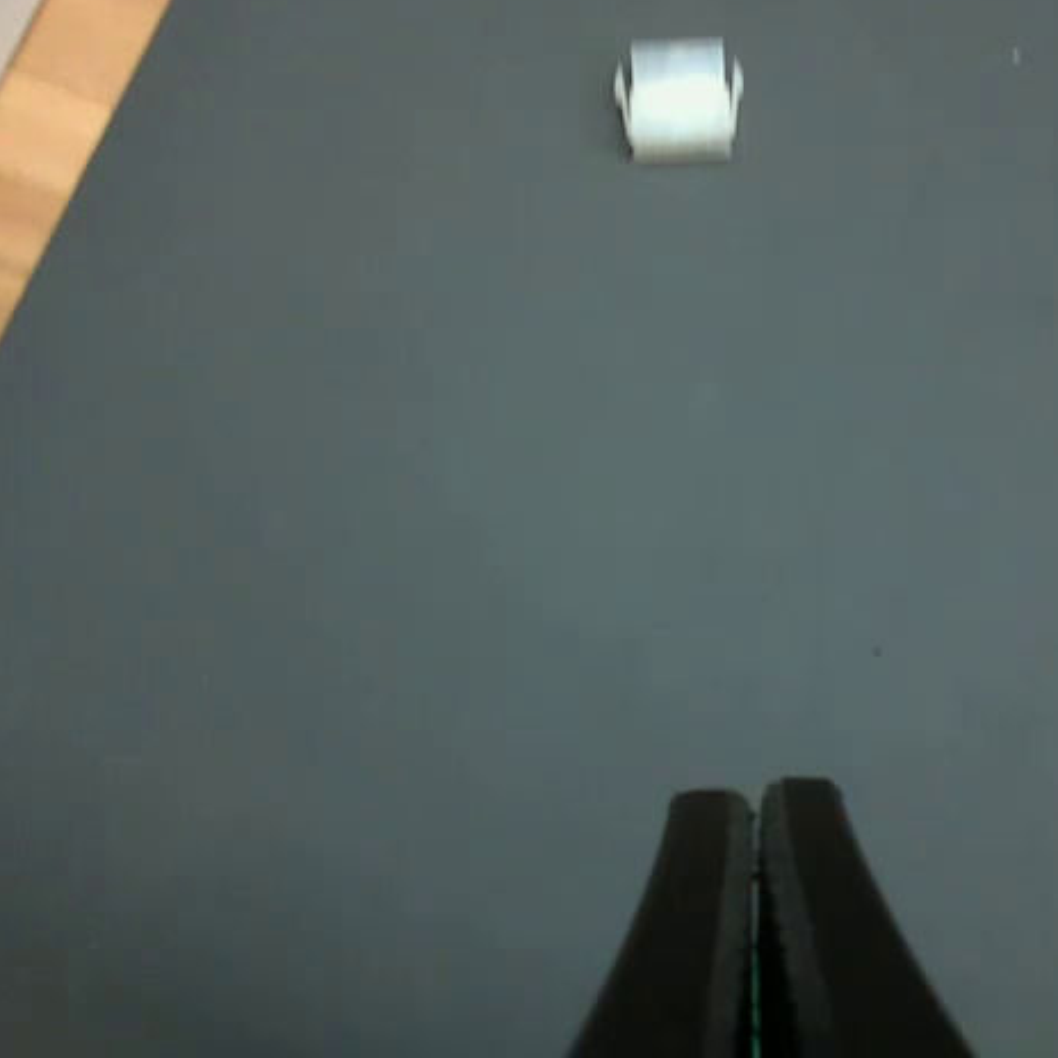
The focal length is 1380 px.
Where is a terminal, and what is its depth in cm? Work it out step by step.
Position in the image: (680, 101)
Edges: (617, 103), (739, 96)
Apparent size = √((739 − 617)² + (103 − 96)²) = 122 px
True size ≈ 3.0 cm
Depth = focal length × true size ÷ apparent size = 1380 × 3.0 ÷ 122 = 33.9 cm
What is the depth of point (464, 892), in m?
0.313
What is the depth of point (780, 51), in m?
0.350
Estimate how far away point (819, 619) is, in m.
0.324
